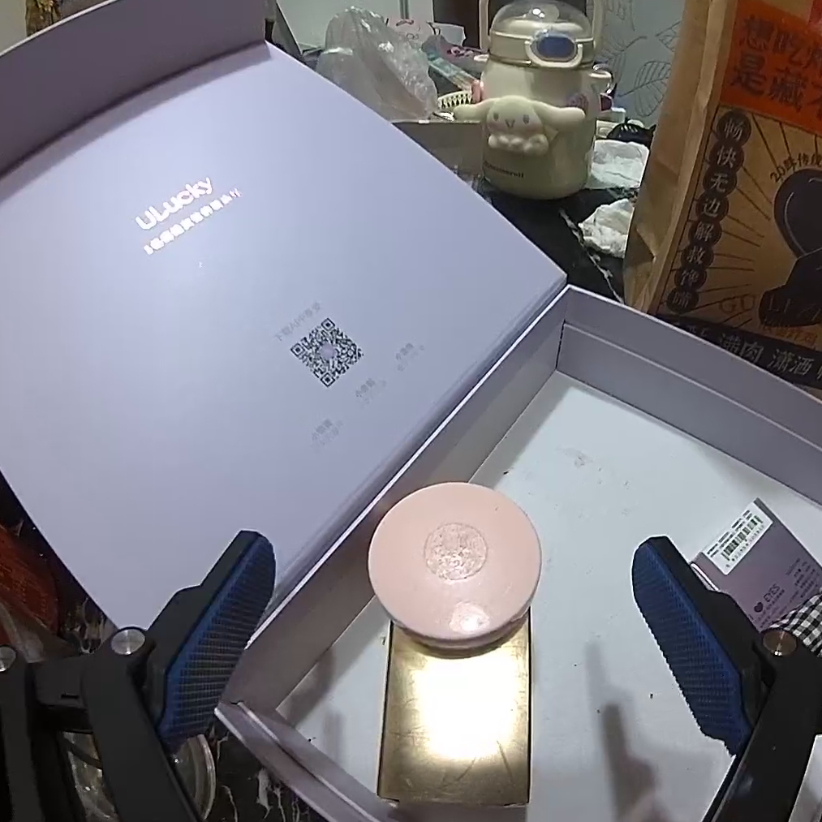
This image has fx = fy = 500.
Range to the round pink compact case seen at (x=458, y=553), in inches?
5.4 in
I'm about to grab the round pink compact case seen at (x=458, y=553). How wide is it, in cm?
4.9 cm
